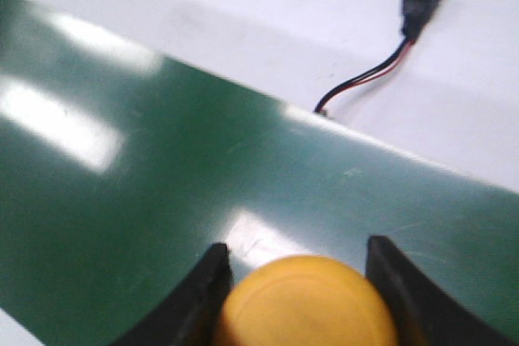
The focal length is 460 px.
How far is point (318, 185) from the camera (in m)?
0.199
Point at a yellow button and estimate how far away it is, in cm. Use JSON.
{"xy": [304, 320], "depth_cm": 8.9}
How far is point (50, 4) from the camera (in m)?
0.401
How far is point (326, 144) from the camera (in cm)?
20.5
